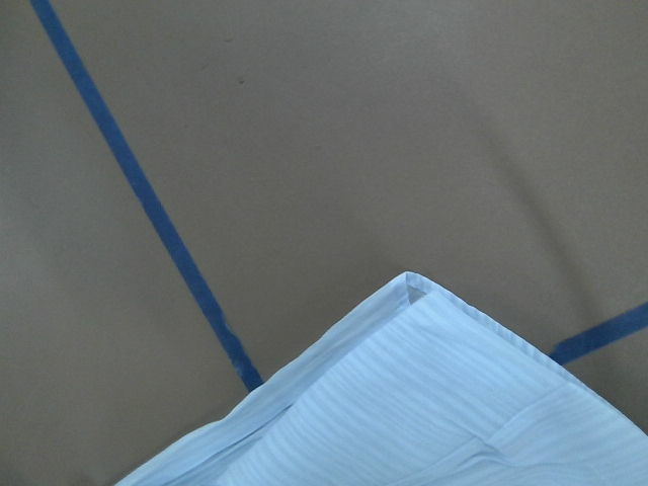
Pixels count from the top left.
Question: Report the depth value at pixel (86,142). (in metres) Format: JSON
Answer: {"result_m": 0.243}

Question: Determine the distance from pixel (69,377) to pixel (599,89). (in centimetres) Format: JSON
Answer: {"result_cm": 29.8}

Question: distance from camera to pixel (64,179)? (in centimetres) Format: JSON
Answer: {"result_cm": 24.7}

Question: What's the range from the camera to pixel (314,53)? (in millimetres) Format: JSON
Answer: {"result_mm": 220}

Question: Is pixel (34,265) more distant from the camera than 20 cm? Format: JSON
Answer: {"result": true}

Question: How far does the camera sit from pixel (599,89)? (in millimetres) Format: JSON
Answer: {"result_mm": 199}

